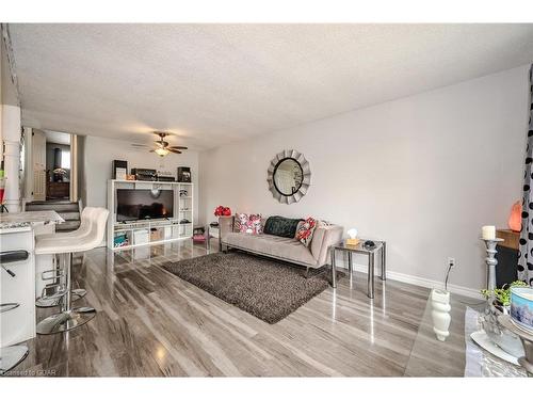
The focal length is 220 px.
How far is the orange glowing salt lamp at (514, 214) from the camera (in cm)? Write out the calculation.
Opposite edges: (517, 200), (516, 232)
True span ≈ 28.6 cm
Apparent span = √((517 - 516)² + (232 - 200)²) = 32 px
Depth = focal length × true span / apparent span = 220 × 28.6 / 32 = 196.6 cm
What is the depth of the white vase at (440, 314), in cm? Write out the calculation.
Opposite edges: (439, 289), (443, 341)
True span ≈ 32.2 cm
Apparent span = √((443 - 439)² + (341 - 289)²) = 52 px
Depth = focal length × true span / apparent span = 220 × 32.2 / 52 = 136.2 cm
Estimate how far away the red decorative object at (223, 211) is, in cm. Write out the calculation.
Opposite edges: (213, 212), (231, 212)
True span ≈ 37.4 cm
Apparent span = 231 - 213 = 18 px
Depth = focal length × true span / apparent span = 220 × 37.4 / 18 = 457.1 cm
